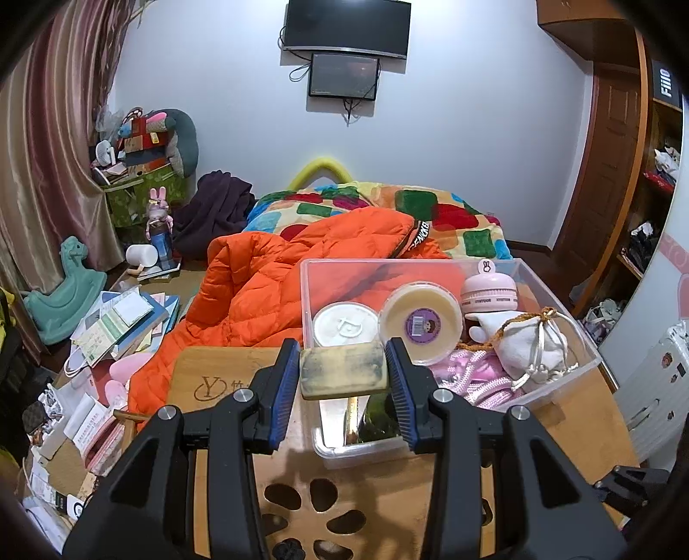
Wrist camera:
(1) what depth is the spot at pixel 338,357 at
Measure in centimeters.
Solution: 11.6 centimeters
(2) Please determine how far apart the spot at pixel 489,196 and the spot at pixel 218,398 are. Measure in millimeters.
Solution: 2151 millimeters
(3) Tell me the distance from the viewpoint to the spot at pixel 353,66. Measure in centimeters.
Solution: 116.7 centimeters
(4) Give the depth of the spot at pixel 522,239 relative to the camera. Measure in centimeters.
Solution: 203.3 centimeters
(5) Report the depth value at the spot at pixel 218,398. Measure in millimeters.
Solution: 187 millimeters
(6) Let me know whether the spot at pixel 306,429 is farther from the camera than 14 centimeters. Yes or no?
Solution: Yes
